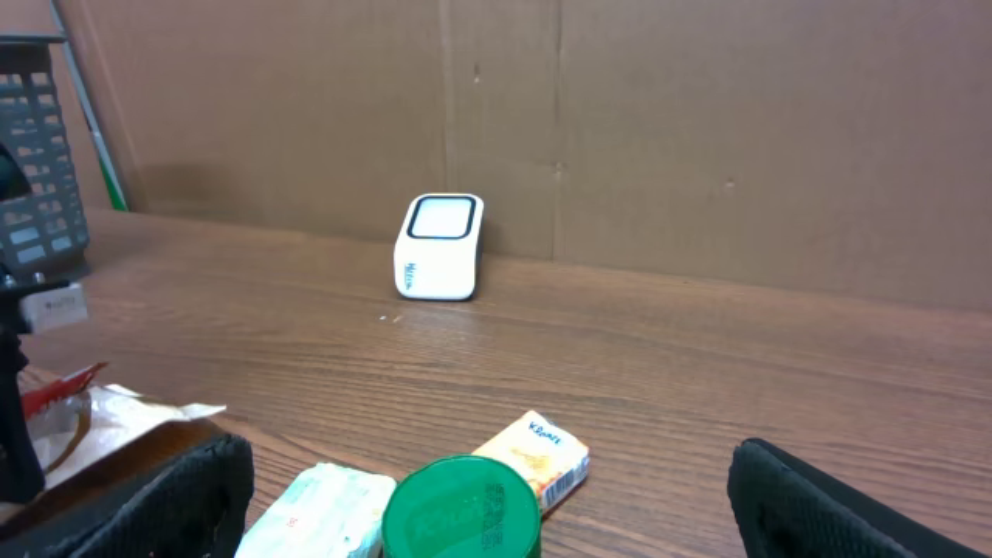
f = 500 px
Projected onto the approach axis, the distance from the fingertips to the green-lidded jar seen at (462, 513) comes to 75 mm.
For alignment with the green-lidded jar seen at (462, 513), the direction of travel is left.
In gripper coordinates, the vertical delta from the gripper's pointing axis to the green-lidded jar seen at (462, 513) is 103 mm down.
